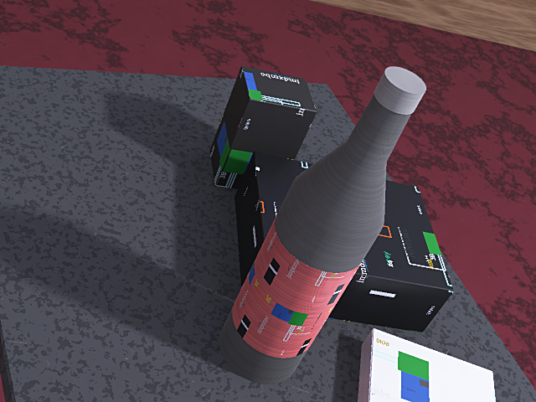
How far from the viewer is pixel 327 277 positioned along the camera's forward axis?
566 mm

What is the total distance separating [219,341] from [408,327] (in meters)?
0.20

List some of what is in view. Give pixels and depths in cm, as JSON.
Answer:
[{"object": "bottle", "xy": [317, 240], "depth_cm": 54.4}]

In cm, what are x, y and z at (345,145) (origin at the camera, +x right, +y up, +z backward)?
(5.5, 3.9, -53.2)

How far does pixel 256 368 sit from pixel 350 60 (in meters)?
2.72

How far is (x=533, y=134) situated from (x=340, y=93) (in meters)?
0.94

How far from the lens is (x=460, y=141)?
304.4 centimetres

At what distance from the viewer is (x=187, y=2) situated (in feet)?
10.22

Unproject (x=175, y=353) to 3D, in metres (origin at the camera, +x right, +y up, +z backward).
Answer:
(-0.080, -0.131, -0.648)

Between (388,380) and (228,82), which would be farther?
(228,82)

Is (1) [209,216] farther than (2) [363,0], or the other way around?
(2) [363,0]

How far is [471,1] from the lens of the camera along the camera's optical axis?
3.72 m

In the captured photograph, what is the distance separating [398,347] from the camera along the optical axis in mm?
705

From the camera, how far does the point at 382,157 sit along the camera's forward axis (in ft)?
1.71

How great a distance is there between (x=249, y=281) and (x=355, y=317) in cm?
16.9

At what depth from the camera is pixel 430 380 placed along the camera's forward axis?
0.69 m

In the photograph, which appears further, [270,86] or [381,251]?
[270,86]

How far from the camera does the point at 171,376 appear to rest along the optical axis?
629 mm
